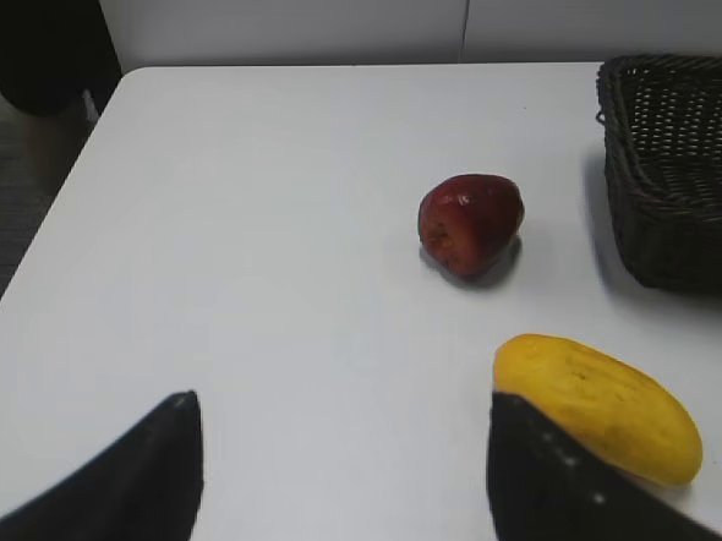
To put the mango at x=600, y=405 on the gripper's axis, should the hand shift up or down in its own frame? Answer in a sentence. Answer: Shift down.
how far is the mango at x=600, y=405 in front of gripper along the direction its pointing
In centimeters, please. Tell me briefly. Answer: Roughly 19.0 cm.
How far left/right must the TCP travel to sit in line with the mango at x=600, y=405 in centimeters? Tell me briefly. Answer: Should be 14.5 cm to the right.
